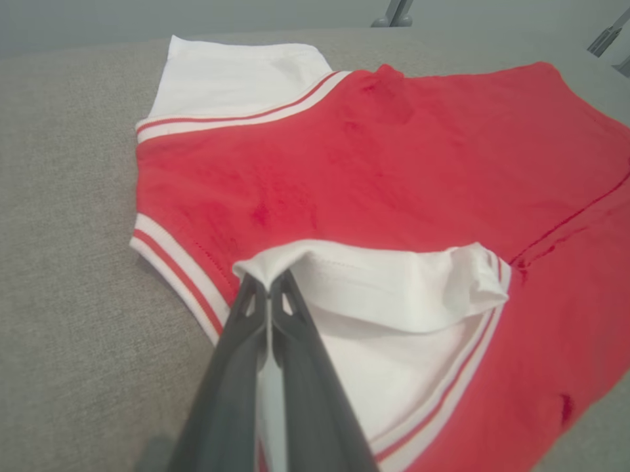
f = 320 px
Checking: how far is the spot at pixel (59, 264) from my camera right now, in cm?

~12.4 cm

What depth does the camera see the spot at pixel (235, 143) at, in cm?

~18.1 cm

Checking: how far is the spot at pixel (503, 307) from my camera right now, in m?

~0.167 m

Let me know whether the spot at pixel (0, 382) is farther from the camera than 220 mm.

No

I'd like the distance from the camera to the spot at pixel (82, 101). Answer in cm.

~18.6 cm

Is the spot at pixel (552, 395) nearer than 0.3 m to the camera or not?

Yes

